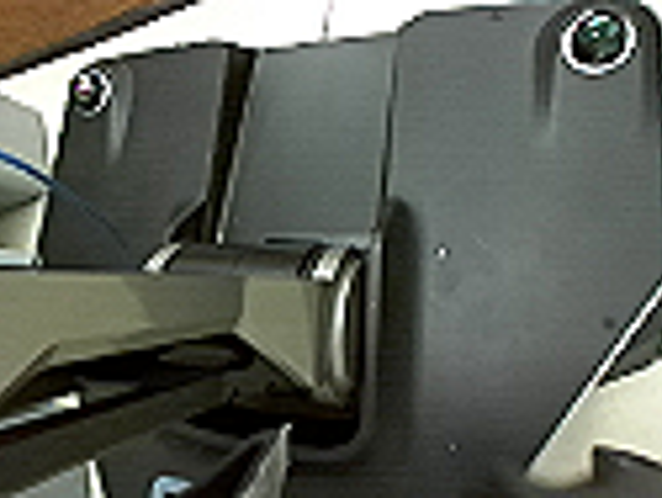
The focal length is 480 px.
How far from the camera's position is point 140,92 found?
0.566 meters

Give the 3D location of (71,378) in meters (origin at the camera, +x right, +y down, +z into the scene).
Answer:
(-0.125, 0.063, 0.240)

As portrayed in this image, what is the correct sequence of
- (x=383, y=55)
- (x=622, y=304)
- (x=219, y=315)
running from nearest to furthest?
(x=219, y=315), (x=622, y=304), (x=383, y=55)

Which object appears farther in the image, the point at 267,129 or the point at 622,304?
the point at 267,129

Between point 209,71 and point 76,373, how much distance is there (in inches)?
15.50

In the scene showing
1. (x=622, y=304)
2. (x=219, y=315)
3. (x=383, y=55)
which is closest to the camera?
(x=219, y=315)

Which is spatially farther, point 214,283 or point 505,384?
point 505,384

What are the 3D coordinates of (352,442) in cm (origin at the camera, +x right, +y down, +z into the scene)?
(1.8, 15.7, 38.8)

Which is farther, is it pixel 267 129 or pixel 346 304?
pixel 267 129

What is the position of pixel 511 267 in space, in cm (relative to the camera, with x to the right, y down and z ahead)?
(14.8, 1.5, 38.4)

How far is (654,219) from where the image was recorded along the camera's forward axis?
1.175 feet

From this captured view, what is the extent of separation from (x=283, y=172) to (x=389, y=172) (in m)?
0.143

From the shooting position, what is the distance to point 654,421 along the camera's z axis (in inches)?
22.43

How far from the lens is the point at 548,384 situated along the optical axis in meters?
0.360

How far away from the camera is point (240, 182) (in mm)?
539

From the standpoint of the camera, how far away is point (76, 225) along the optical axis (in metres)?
0.568

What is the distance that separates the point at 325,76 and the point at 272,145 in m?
0.096

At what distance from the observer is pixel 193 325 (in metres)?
0.252

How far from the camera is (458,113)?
419mm

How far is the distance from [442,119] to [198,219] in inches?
10.55

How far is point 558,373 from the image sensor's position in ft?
1.180

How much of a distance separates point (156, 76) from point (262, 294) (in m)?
0.369

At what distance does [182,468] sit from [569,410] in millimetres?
348
